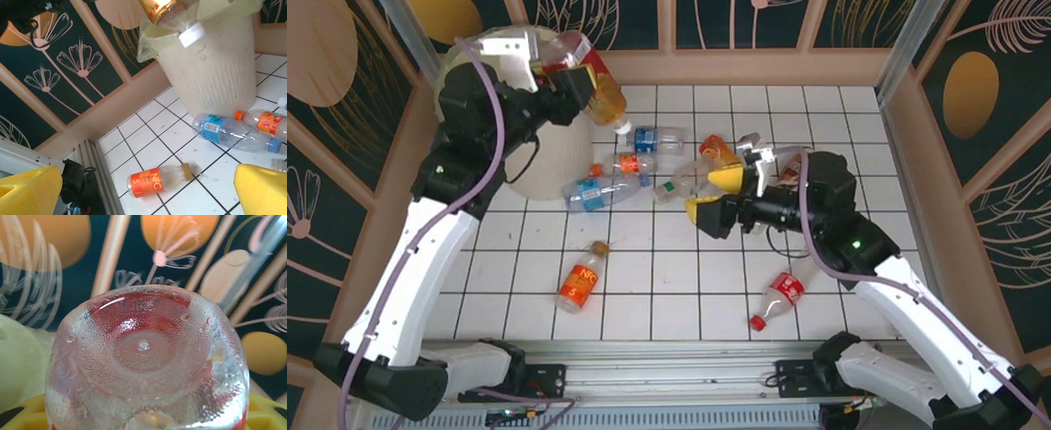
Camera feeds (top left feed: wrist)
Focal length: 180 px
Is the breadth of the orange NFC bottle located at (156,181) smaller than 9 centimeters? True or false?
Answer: true
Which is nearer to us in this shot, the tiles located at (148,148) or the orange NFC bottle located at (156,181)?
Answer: orange NFC bottle
